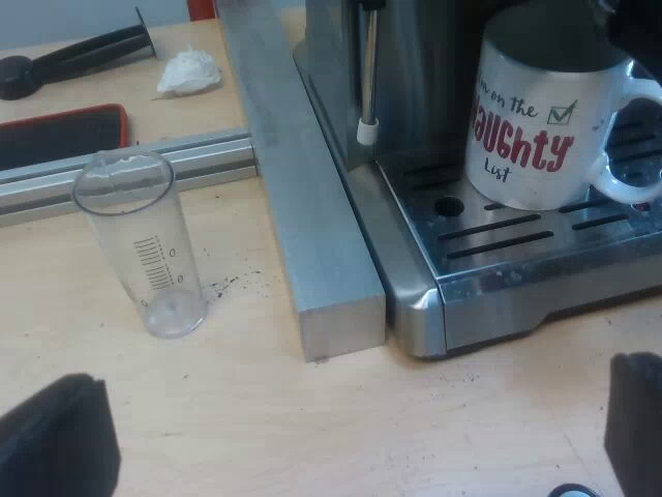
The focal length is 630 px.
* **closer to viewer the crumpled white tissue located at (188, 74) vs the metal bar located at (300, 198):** the metal bar
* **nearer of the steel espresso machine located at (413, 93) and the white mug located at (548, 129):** the white mug
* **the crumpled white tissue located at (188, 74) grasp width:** 52mm
